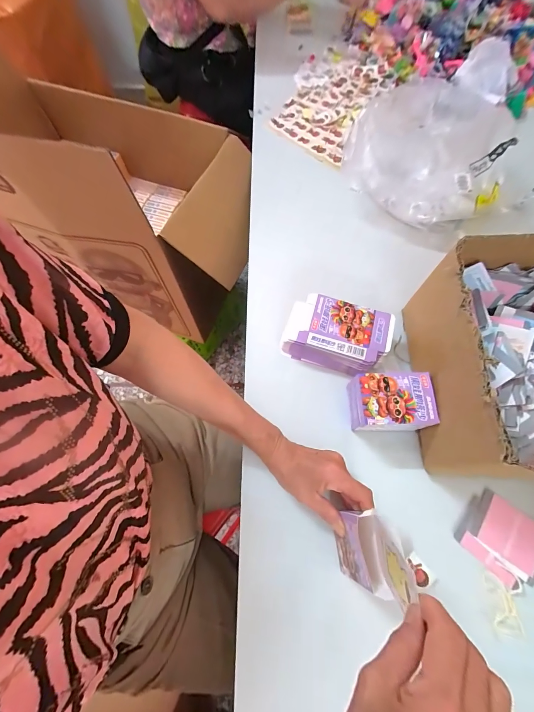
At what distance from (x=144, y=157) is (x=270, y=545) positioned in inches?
38.31

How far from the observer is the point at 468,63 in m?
0.668

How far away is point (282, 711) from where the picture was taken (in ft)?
1.106

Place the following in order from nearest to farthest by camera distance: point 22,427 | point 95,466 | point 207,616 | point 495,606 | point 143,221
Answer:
point 22,427
point 95,466
point 495,606
point 207,616
point 143,221

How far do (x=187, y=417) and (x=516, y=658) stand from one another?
513mm

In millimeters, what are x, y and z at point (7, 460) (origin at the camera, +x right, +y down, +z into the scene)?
(-160, 65, 189)

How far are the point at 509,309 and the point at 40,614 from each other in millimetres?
583

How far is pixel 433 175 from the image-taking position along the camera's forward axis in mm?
503

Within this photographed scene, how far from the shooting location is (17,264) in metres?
0.215

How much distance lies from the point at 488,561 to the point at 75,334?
52.3 cm

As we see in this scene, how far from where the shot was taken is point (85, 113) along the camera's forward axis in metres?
0.784

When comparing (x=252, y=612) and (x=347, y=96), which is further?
(x=347, y=96)

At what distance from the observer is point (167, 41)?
2.655ft

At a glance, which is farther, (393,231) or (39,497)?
(393,231)

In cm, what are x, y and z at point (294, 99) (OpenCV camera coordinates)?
(6.4, -59.4, 70.7)

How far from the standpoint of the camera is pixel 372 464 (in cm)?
42.0

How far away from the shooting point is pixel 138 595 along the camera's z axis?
31.8 cm

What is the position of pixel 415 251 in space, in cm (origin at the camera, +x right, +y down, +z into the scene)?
(27.8, -19.5, 57.0)

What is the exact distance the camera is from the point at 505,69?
27.26 inches

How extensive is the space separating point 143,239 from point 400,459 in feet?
1.925

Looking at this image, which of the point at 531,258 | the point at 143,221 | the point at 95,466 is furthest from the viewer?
the point at 143,221

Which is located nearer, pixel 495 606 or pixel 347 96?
pixel 495 606

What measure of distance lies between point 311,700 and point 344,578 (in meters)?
0.118
